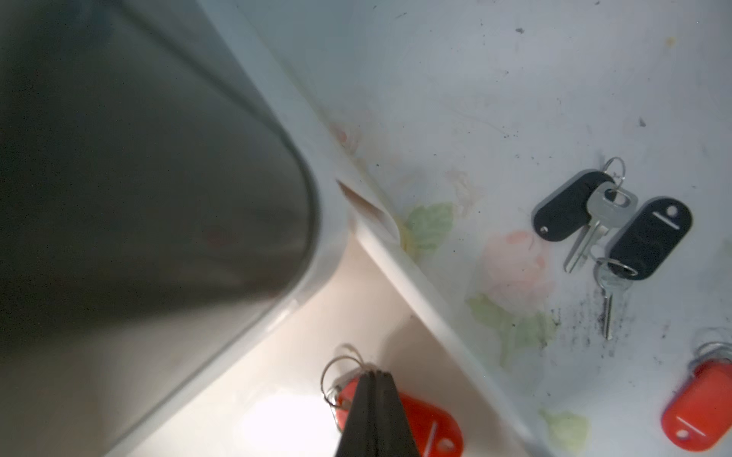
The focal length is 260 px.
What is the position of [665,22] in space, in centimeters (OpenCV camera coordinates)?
(17.1, -11.6, 14.8)

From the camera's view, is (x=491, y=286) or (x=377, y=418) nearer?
(x=377, y=418)

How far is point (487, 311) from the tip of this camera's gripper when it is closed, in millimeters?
102

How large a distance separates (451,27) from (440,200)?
0.373ft

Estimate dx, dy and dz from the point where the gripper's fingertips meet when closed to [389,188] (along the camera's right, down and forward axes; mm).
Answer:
(14, -83, 90)

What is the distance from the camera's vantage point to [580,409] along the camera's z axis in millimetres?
149

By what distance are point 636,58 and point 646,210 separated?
85mm

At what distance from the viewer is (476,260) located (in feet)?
0.551

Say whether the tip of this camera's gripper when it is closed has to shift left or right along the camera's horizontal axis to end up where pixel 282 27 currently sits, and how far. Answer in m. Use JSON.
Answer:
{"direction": "left", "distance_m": 0.074}

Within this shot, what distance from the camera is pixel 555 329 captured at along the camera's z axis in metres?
0.154

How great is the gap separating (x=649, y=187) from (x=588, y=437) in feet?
0.453

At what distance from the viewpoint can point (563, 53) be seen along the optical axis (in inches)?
6.34

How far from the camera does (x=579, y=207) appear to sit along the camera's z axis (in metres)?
0.152

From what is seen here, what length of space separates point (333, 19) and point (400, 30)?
0.189 ft

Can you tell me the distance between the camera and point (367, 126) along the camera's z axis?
192mm

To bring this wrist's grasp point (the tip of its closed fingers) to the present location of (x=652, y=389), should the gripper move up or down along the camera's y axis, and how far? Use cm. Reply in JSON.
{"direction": "down", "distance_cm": 2.8}

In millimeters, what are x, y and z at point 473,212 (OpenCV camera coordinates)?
(69, -14, 170)

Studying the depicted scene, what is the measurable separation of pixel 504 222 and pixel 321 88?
166 millimetres

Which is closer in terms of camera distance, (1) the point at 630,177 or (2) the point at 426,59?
(1) the point at 630,177

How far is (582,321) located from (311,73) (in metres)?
0.248

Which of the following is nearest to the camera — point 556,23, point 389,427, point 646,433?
point 389,427

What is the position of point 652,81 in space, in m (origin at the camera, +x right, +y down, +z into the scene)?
(0.164, -0.084, 0.148)

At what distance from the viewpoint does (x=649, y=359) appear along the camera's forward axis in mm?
142

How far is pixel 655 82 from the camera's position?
148 millimetres

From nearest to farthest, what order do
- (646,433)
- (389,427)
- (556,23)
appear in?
(389,427) → (646,433) → (556,23)

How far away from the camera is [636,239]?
5.69 inches

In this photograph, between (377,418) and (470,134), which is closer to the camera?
(377,418)
